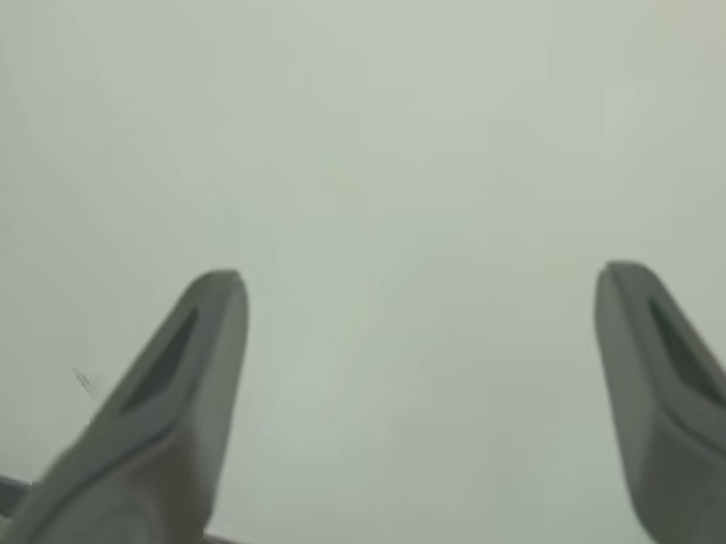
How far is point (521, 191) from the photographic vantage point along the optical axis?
46.5cm

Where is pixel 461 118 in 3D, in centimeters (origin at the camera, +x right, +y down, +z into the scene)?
(5.1, -7.9, 45.7)

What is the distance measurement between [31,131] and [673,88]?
1.270 ft

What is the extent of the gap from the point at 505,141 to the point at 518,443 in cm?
19.7

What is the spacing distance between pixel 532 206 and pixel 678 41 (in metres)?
0.110

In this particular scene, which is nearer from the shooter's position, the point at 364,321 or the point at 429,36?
the point at 429,36

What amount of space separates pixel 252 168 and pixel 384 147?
85mm

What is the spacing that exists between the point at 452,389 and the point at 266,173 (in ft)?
0.565

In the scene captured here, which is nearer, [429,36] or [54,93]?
[429,36]

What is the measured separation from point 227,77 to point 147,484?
1.431 feet

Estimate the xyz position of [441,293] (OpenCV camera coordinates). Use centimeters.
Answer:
(4.6, 1.2, 51.4)

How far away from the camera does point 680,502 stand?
0.084 meters

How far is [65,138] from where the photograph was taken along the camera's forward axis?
1.827 feet

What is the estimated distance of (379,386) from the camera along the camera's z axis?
0.565m

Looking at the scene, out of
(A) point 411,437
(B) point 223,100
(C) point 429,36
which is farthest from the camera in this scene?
(A) point 411,437

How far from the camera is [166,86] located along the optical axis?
1.681 feet

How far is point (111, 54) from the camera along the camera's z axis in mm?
515

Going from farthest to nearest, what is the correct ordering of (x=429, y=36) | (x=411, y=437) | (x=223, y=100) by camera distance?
(x=411, y=437) > (x=223, y=100) > (x=429, y=36)

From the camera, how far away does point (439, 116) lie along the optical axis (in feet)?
1.514

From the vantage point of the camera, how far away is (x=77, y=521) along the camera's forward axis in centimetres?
7.6

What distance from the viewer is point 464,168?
1.544ft

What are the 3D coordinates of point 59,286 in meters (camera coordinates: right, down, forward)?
(-0.212, 0.010, 0.624)
